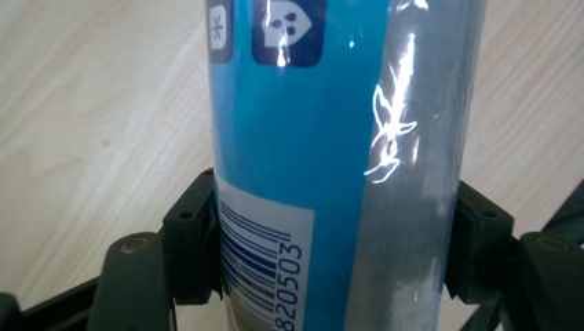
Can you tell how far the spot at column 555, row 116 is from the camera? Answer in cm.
Around 17.8 cm

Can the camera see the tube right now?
Yep

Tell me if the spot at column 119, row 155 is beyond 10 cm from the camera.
Yep

